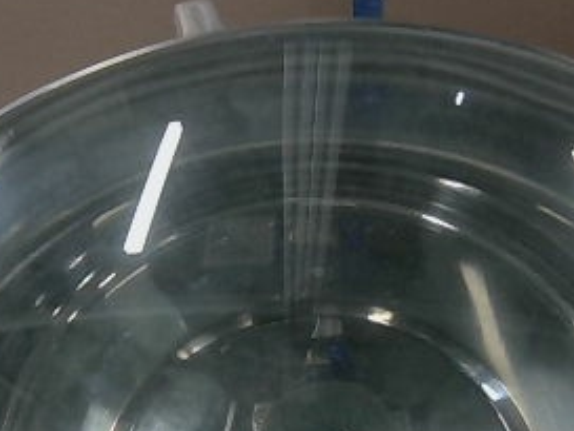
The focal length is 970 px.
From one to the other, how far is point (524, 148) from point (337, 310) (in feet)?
0.267

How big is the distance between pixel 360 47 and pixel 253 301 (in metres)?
0.091

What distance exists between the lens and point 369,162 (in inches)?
8.99

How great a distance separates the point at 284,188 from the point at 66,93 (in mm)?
63

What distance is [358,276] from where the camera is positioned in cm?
26.3

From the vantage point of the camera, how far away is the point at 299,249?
0.837 feet

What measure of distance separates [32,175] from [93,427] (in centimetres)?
9.0

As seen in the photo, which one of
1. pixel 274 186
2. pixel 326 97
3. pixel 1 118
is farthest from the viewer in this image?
pixel 274 186

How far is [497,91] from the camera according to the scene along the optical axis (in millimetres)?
201

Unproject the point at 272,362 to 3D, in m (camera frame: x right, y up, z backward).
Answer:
(-0.004, -0.042, -0.275)

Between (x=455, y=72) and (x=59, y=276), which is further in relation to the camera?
(x=59, y=276)

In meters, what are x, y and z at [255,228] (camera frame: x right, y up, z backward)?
(-0.008, -0.003, -0.246)

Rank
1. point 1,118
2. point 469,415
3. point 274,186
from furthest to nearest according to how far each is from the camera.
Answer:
point 469,415 > point 274,186 > point 1,118

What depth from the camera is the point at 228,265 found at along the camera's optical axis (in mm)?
256

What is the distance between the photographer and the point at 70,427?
0.258 metres

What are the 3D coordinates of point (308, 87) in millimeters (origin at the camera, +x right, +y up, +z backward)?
(4, 27, -209)

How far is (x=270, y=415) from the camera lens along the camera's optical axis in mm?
276

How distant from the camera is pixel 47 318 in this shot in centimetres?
23.7

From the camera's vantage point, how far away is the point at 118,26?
328 mm

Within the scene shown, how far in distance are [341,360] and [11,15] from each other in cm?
16.1

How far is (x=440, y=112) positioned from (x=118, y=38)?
0.152m
